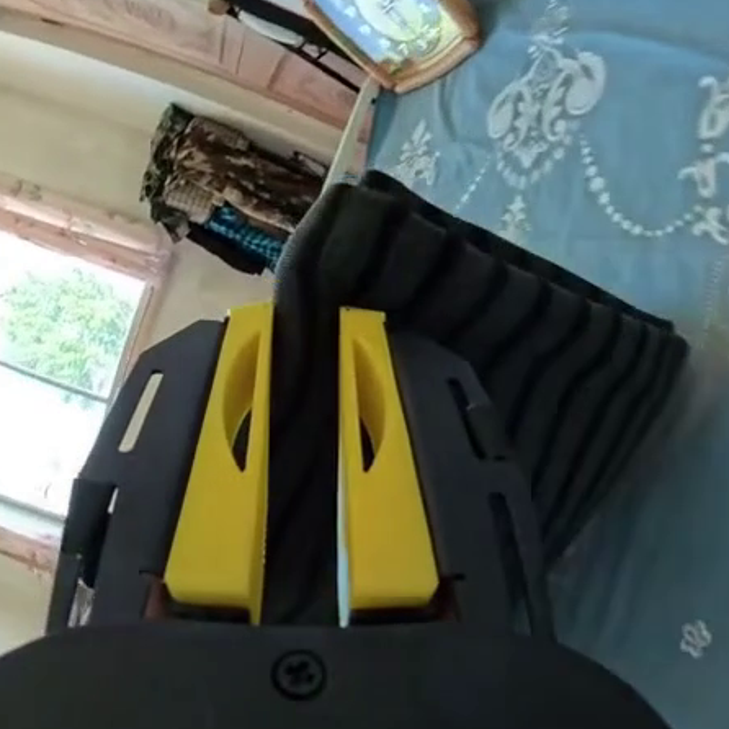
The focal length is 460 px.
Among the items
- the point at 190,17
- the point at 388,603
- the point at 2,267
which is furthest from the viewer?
the point at 2,267

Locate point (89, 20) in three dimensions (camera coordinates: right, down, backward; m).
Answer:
(-1.233, -1.576, -1.482)

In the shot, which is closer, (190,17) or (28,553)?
(190,17)

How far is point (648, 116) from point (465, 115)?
44.8 cm

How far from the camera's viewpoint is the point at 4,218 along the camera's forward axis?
264.6 cm

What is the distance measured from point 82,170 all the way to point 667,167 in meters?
3.566

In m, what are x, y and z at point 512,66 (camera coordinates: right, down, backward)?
(0.272, -0.504, -0.675)

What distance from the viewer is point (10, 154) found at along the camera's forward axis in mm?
2550

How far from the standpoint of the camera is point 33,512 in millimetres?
3470

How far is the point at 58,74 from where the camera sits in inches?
81.70

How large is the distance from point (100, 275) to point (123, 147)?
1020mm

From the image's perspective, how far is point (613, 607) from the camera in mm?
311

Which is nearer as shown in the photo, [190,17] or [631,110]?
[631,110]

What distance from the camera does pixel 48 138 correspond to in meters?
2.607

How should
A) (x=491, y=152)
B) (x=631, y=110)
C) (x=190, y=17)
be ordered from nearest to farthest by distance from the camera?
(x=631, y=110) < (x=491, y=152) < (x=190, y=17)

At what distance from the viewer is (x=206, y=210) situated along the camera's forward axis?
94.66 inches

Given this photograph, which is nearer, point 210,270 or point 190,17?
point 190,17

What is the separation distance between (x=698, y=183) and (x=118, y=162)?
349.6 cm

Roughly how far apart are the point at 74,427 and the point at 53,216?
178.6 cm

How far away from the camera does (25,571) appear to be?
10.225ft

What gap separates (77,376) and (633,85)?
3.979m

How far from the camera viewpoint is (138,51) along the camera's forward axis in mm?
1751

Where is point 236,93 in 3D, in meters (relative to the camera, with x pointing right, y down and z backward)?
(-0.625, -1.363, -2.005)
